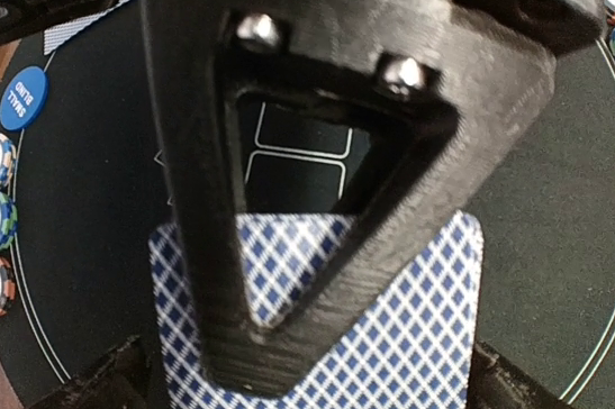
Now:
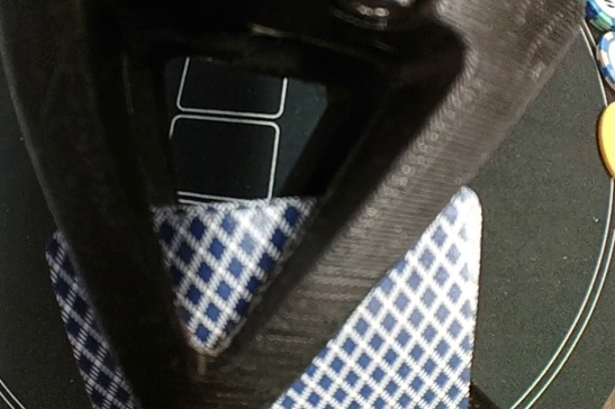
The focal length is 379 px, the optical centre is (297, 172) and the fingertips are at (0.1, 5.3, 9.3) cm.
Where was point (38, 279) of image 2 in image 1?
[114, 283]
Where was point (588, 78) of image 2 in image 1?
out of view
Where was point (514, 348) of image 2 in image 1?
[539, 368]
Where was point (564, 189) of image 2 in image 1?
[592, 227]
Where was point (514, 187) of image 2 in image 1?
[546, 224]
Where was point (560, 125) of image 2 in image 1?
[590, 168]
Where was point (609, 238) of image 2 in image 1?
out of view
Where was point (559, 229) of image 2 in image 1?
[585, 264]
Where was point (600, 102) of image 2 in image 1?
out of view
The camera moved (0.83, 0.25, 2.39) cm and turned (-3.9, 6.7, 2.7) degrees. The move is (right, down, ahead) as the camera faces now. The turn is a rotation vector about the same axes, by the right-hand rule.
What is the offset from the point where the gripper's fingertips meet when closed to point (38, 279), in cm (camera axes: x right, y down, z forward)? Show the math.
Match in image 1: (114, 283)
Lens distortion: too large to triangulate
Depth by eye ~ 14.1 cm
Right of the camera ~ -11.9 cm
Down from the camera ~ 4.9 cm
Offset = (right, down, depth) - fingertips = (-11.9, 4.9, 14.1) - (0.1, 5.3, 9.3) = (-12.0, -0.4, 4.8) cm
If I closed now, would that point be between the fingertips? no
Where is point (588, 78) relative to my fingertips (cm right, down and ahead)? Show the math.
Match in image 1: out of view, so can't triangulate
Depth by eye ~ 15.5 cm
Right of the camera ~ 15.3 cm
Down from the camera ~ -5.0 cm
Offset = (right, down, depth) - fingertips = (15.3, -5.0, 15.5) - (0.1, 5.3, 9.3) = (15.2, -10.3, 6.2) cm
If I closed now, would that point be between the fingertips? no
